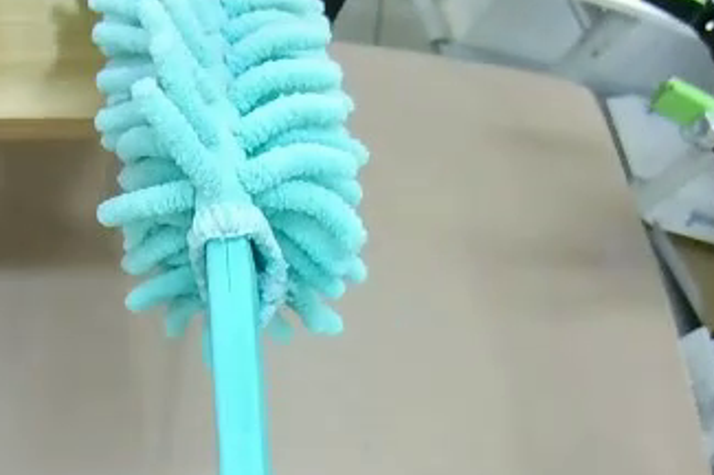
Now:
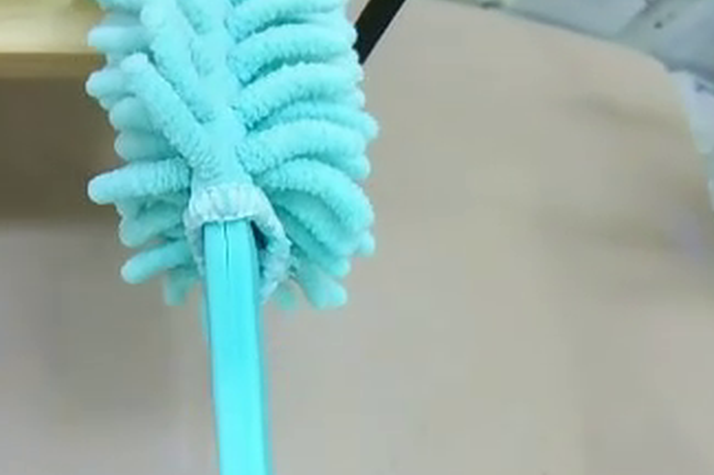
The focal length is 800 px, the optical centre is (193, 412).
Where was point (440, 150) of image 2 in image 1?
[377, 187]
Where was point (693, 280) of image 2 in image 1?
[625, 294]
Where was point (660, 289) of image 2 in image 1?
[592, 304]
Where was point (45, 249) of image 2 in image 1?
[19, 292]
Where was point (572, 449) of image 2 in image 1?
[512, 455]
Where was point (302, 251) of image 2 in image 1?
moved
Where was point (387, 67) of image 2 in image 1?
hidden
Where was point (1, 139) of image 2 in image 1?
out of view
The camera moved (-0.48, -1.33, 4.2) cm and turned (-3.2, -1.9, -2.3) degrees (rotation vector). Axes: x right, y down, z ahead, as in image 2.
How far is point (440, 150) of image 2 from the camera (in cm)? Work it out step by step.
Same point in image 1: (377, 187)
Lens distortion: too large to triangulate
Estimated depth ≈ 46.4 cm
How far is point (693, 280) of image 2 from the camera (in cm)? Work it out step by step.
Same point in image 1: (625, 294)
Lens distortion: too large to triangulate
Estimated depth ≈ 49.9 cm
